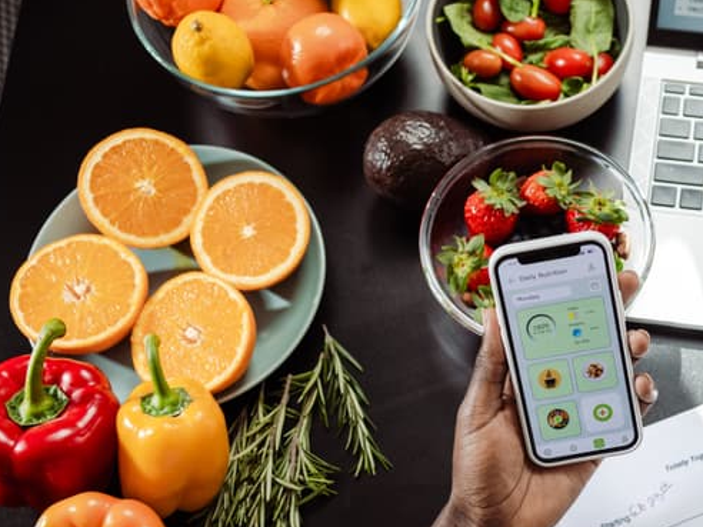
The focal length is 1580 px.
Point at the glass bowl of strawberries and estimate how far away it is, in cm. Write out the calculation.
Position in the image: (523, 213)
Edge pixels: (420, 244), (632, 182)
Size in pixels = √((632 - 420)² + (244 - 182)²) = 221 px
True size ≈ 14.9 cm
Distance = focal length × true size / size in pixels = 1580 × 14.9 / 221 = 106.5 cm
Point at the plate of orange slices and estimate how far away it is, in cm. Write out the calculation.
Position in the image: (196, 266)
Edge pixels: (42, 226), (319, 300)
Size in pixels = √((319 - 42)² + (300 - 226)²) = 287 px
True size ≈ 19.4 cm
Distance = focal length × true size / size in pixels = 1580 × 19.4 / 287 = 106.8 cm
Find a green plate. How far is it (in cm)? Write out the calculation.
Position in the image: (176, 259)
Edge pixels: (36, 239), (316, 310)
Size in pixels = √((316 - 36)² + (310 - 239)²) = 289 px
True size ≈ 19.8 cm
Distance = focal length × true size / size in pixels = 1580 × 19.8 / 289 = 108.2 cm
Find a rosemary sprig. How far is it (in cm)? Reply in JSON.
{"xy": [272, 509], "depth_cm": 103.8}
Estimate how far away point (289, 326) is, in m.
1.070
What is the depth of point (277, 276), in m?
1.061
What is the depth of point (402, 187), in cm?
107.4
